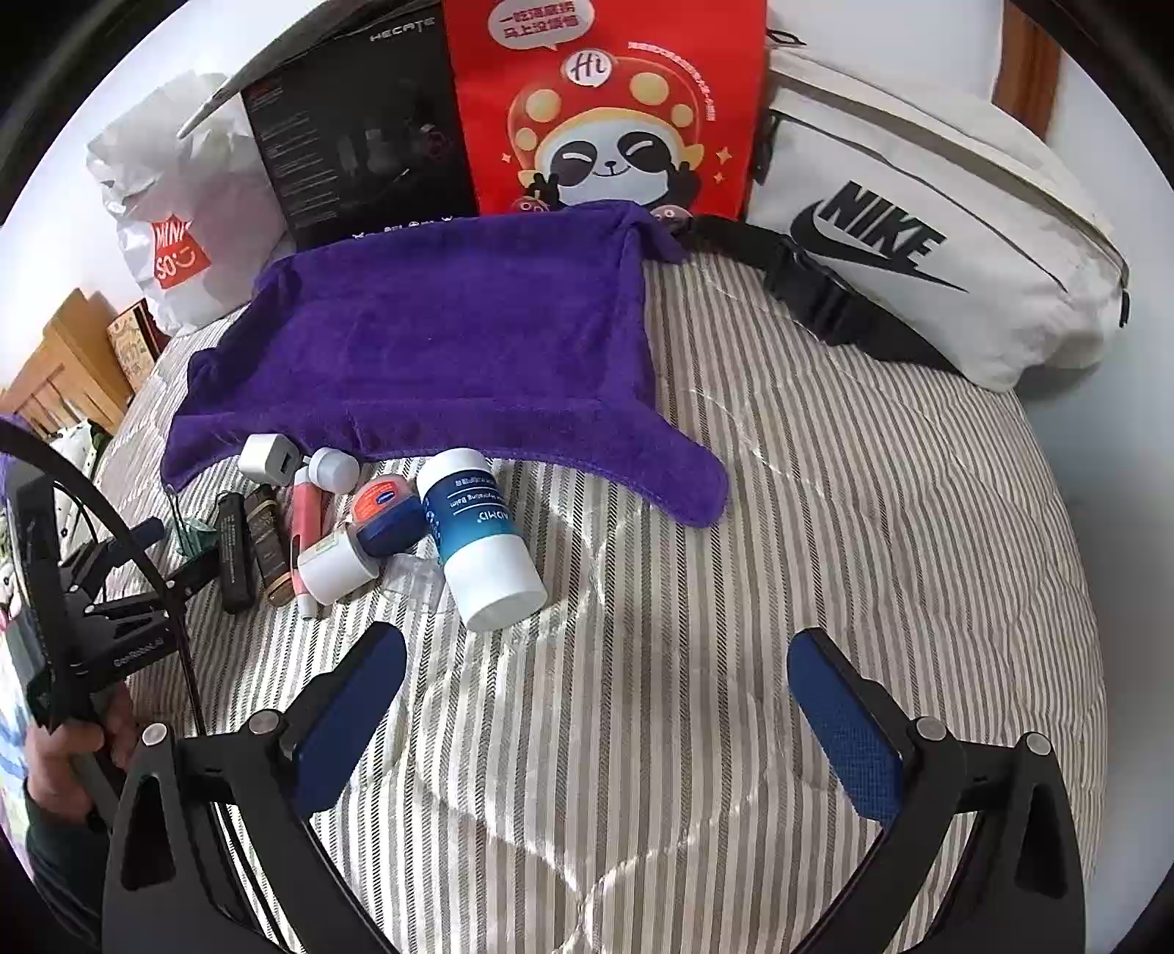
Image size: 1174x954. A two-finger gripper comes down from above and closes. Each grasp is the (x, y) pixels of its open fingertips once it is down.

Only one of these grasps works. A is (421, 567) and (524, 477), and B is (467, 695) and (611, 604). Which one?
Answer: A

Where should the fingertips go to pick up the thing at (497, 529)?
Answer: [[426, 570], [539, 520]]

